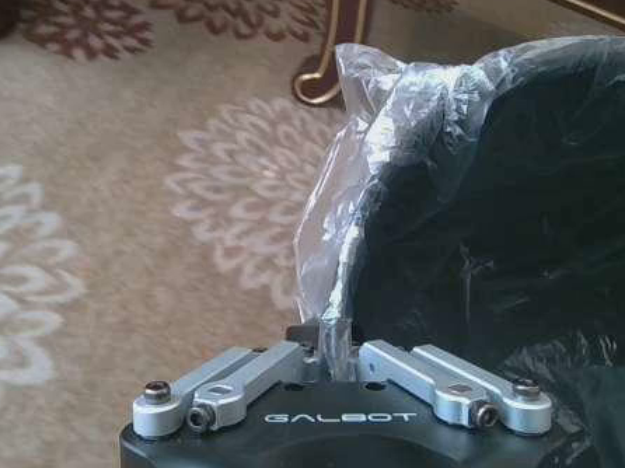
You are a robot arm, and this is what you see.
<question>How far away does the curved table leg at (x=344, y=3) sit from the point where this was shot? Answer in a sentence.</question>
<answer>The camera is separated from the curved table leg at (x=344, y=3) by 81.1 cm.</answer>
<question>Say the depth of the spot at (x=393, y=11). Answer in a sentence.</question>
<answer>The spot at (x=393, y=11) has a depth from the camera of 127.9 cm.</answer>
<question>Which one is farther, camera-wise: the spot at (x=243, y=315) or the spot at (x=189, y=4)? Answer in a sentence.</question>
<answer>Out of the spot at (x=243, y=315) and the spot at (x=189, y=4), the one further from the camera is the spot at (x=189, y=4).</answer>
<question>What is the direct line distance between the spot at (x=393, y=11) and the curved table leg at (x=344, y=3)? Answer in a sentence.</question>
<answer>The straight-line distance between the spot at (x=393, y=11) and the curved table leg at (x=344, y=3) is 52.0 cm.</answer>
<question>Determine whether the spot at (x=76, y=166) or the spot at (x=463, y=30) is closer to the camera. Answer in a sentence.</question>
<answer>Of the spot at (x=76, y=166) and the spot at (x=463, y=30), the shallower in depth is the spot at (x=76, y=166).</answer>
